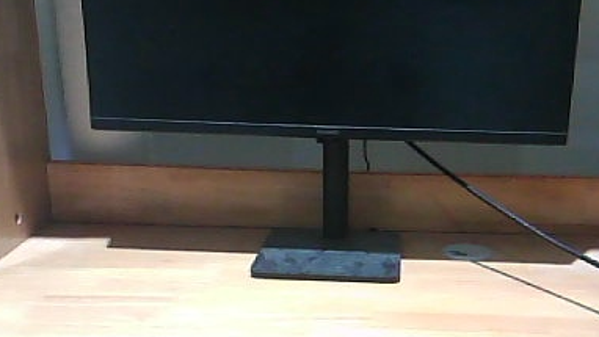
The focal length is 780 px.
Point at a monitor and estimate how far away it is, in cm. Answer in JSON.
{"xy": [334, 27], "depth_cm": 83.2}
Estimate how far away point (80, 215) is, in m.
1.034
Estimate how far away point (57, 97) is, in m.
1.029
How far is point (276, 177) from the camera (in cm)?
102.3
